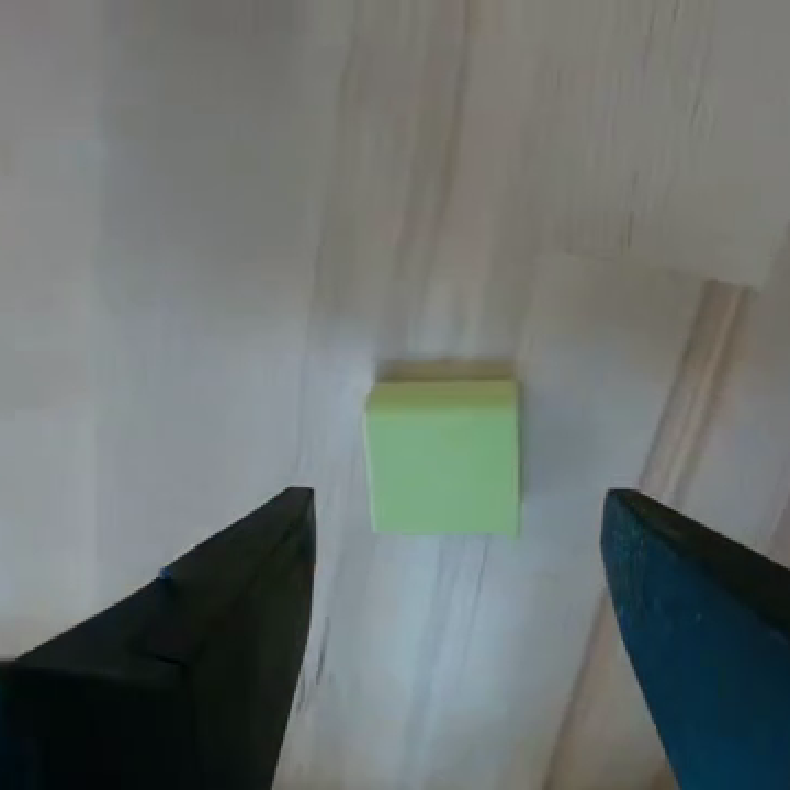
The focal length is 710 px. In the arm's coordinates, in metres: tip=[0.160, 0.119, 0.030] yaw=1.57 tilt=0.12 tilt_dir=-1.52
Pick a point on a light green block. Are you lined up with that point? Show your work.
Light green block: pixel (442, 424)
Going straight down, the gripper lands at: (480, 440)
Error right in the picture ≈ -0.008 m
Error up in the picture ≈ 0.003 m
Picture right, in the arm's axes = (cos(yaw), sin(yaw)) = (cos(1.57), sin(1.57)) = (0.001, 1.000)
Picture up, in the arm's axes = (-sin(yaw), cos(yaw)) = (-1.000, 0.001)
Move = error right * picture right + error up * picture up = -0.008 * (0.001, 1.000) + 0.003 * (-1.000, 0.001) = (-0.003, -0.008) m
Goal = tip + move = (0.160, 0.119) + (-0.003, -0.008) = (0.157, 0.111) m
Distance to move = sqrt((-0.003)^2 + (-0.008)^2) = 0.009 m
Lined up (within 0.02 m)? 0.009 < 0.02, so yes
